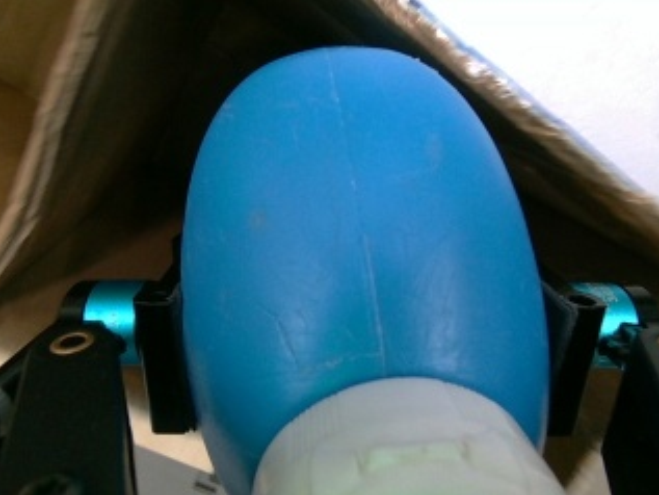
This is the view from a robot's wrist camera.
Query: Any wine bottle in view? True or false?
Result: False
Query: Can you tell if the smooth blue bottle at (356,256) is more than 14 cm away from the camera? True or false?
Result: False
